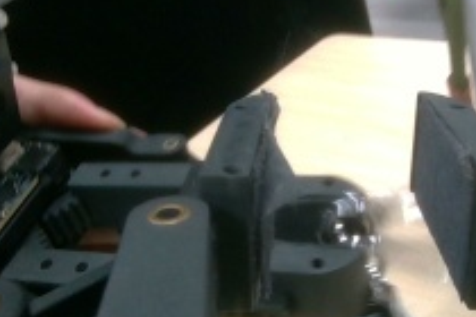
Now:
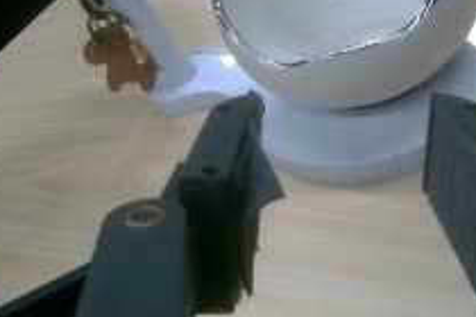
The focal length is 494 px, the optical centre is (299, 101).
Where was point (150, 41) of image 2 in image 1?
out of view
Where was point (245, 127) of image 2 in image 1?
on the gripper
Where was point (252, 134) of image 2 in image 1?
on the gripper
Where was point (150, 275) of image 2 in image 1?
on the gripper
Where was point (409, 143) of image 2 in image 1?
out of view
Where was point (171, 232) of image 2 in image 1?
on the gripper
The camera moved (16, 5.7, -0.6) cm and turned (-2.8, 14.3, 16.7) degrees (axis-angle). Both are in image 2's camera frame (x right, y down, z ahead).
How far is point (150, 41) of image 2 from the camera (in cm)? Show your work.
In image 1: out of view, so can't triangulate
Depth ≈ 33.0 cm
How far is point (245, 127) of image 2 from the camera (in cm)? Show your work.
In image 1: it moves with the camera, so can't triangulate
Depth ≈ 8.9 cm
